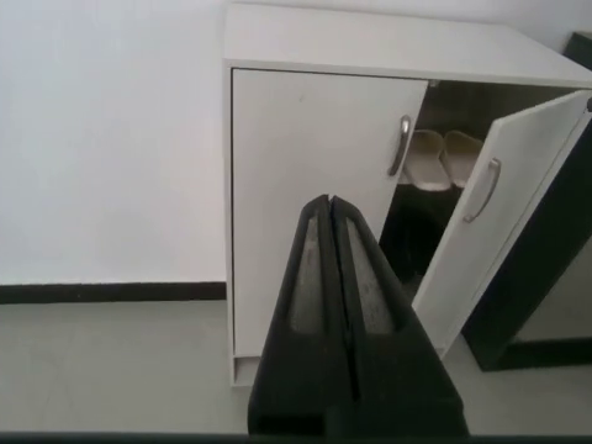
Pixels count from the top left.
Question: how far between the beige slippers at column 445, row 156 and pixel column 555, row 109
Give it in centimeters.
Answer: 22.6

Question: how far between pixel column 560, row 125 and pixel column 195, row 269
Give it in centimeters.
Answer: 91.6

Question: how far between pixel column 355, row 122 and pixel column 511, row 395
Give it in centimeters.
Answer: 98.5

